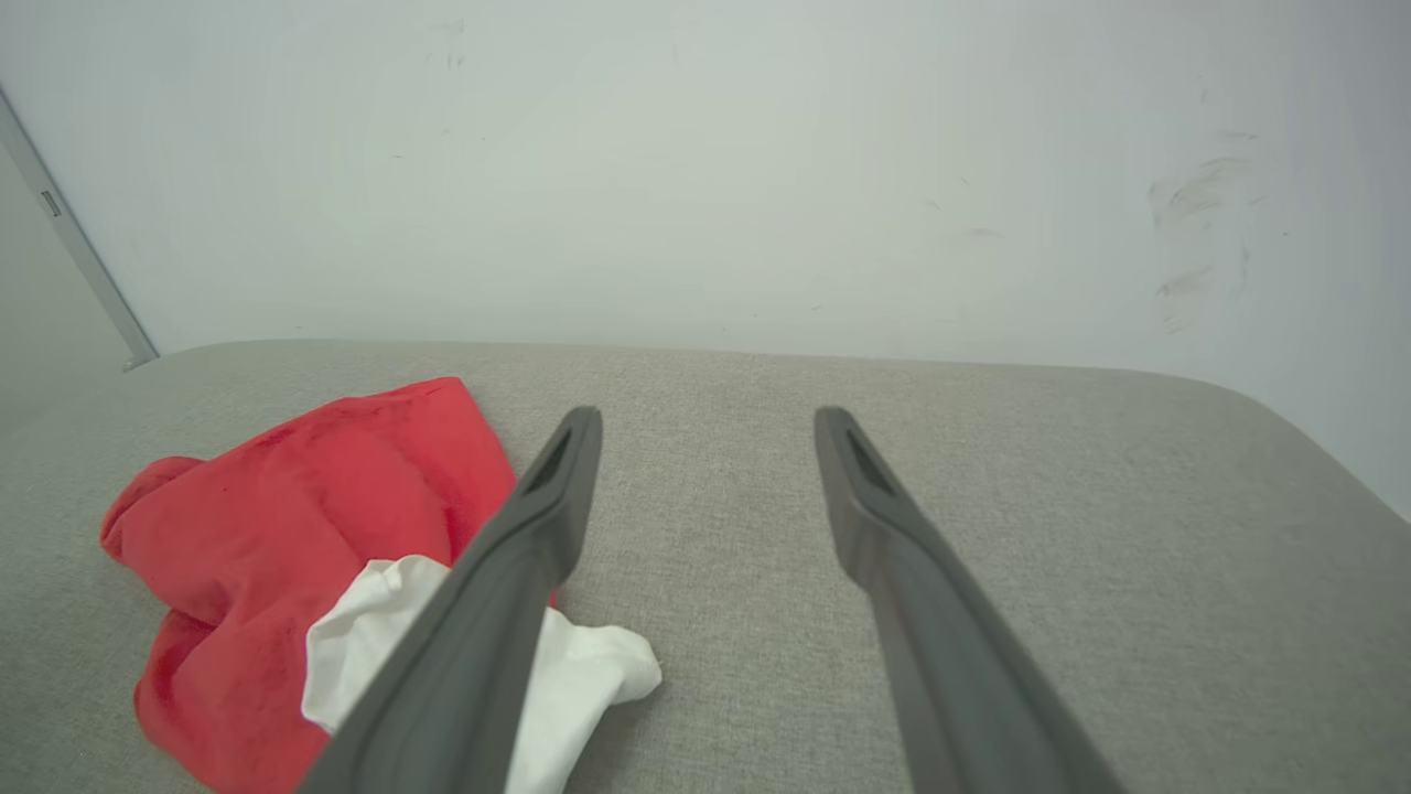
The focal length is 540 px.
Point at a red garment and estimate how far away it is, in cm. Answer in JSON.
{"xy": [247, 530], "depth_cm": 27.0}
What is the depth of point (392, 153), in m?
0.615
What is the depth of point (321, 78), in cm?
58.4
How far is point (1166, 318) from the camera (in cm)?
55.1
